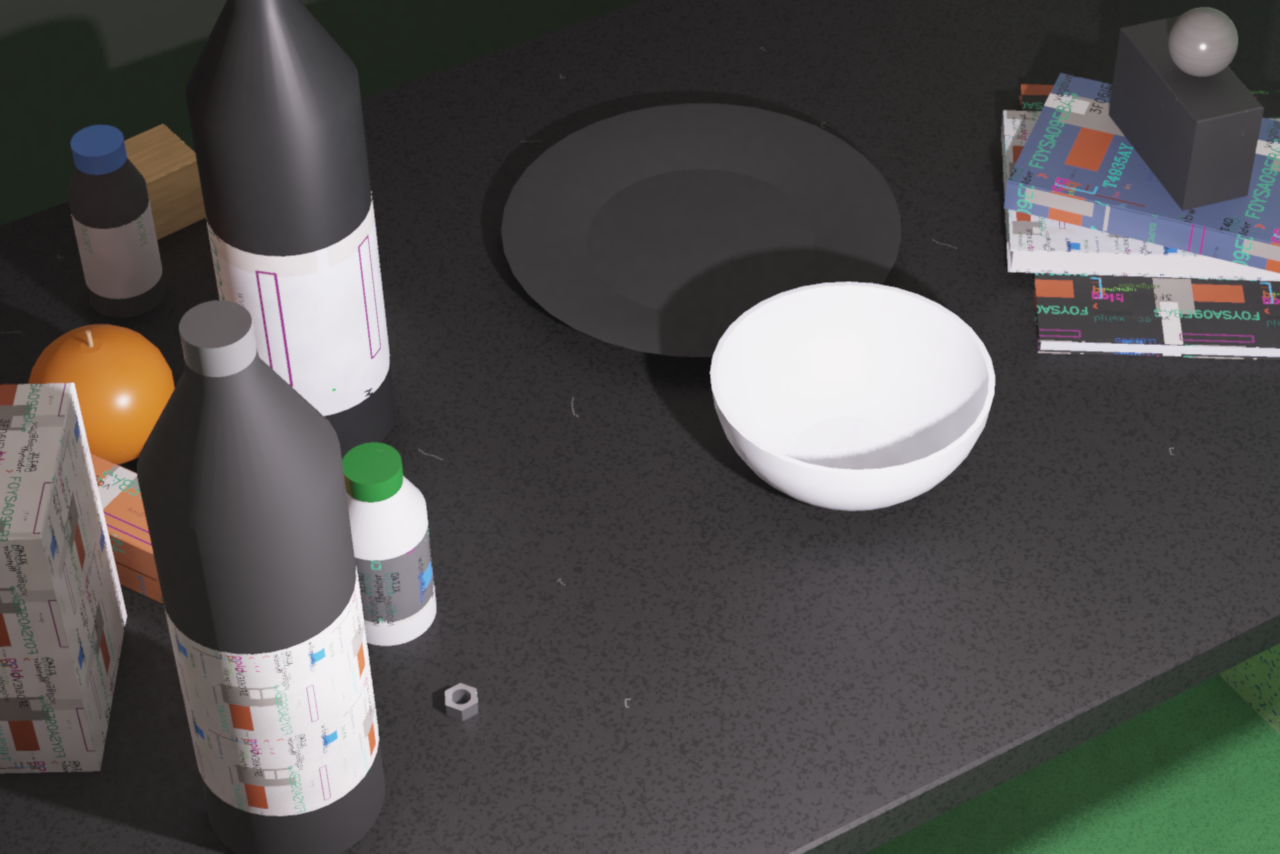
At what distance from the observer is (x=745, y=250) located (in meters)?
1.572

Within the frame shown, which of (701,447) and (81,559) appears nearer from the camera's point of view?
(81,559)

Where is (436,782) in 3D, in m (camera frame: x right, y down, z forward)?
(-0.101, 0.177, 1.285)

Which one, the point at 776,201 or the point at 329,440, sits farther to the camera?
the point at 776,201

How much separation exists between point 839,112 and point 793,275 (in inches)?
6.74

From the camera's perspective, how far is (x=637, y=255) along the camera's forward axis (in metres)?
1.570

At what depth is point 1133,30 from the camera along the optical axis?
154.4 cm

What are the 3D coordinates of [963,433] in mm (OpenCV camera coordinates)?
(178, 4, 1419)

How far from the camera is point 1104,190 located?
5.050ft

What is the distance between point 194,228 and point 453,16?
515 mm

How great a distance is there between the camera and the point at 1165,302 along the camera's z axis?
1.523 m

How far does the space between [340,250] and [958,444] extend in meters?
0.340

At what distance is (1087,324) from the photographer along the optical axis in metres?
1.510

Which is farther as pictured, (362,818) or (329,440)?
(362,818)

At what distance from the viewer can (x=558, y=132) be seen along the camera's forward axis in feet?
5.469

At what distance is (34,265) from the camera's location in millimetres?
1579

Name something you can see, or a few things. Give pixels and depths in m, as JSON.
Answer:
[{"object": "bottle", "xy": [262, 597], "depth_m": 1.118}]

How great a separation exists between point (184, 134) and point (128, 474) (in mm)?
655
